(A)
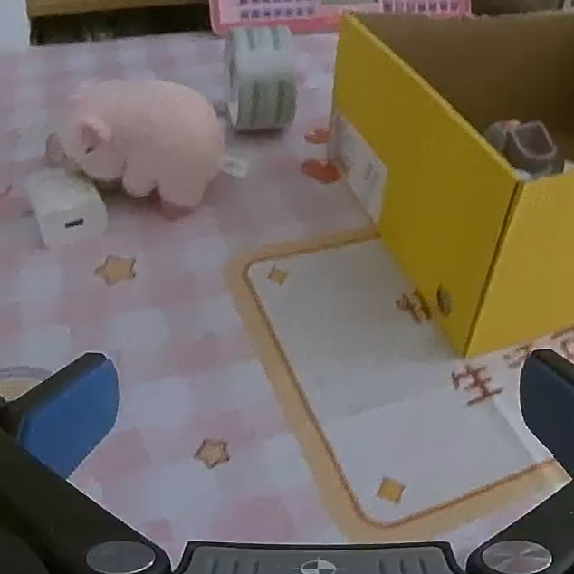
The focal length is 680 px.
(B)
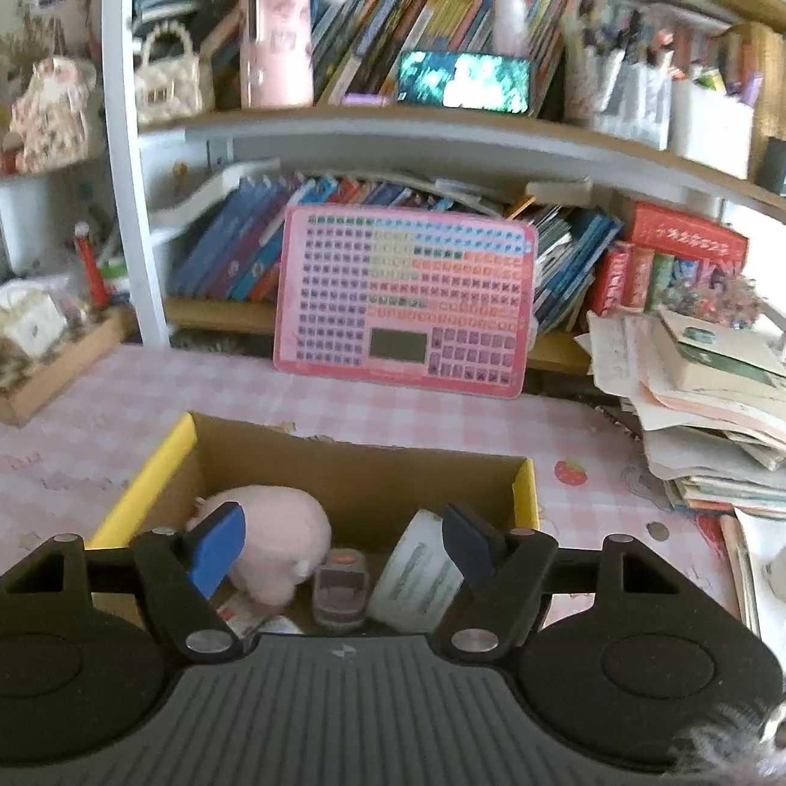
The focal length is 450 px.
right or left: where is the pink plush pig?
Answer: left
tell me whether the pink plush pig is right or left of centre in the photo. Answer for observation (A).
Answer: left
